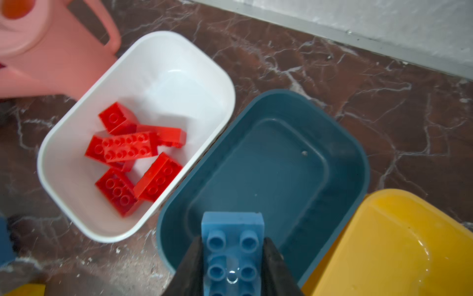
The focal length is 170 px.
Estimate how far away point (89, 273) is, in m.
0.244
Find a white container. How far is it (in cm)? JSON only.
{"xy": [176, 89], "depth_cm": 27.7}
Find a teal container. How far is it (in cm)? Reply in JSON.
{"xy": [284, 165], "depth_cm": 25.3}
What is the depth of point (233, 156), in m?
0.256
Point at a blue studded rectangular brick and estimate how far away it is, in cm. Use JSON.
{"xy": [232, 231], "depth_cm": 8.3}
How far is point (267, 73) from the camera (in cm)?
28.2
